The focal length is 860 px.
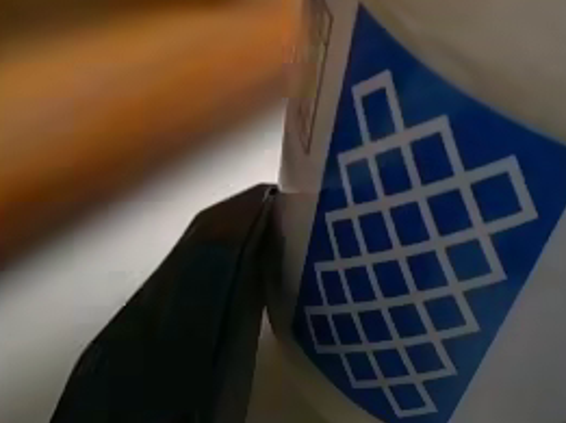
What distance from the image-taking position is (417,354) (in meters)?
0.08

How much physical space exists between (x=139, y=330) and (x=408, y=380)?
0.086 feet

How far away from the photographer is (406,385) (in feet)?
0.28

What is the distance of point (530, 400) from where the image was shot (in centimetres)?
8.0

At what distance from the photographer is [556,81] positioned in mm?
58

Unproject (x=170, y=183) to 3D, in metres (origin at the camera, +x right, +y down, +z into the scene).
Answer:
(-0.017, -0.005, 0.140)

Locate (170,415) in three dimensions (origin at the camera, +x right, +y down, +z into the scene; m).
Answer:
(-0.009, 0.017, 0.075)

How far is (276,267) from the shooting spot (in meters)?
0.10

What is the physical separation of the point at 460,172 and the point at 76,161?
3.15 inches

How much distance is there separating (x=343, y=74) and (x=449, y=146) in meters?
0.01

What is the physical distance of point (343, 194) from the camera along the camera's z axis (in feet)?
0.26

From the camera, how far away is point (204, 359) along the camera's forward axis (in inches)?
3.15

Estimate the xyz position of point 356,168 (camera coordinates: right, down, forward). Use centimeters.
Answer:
(0.7, -0.4, 7.5)

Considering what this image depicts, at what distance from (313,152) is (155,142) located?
6.5cm

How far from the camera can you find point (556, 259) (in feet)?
0.22

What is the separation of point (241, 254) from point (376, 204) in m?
0.02

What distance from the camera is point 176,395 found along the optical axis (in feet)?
0.25
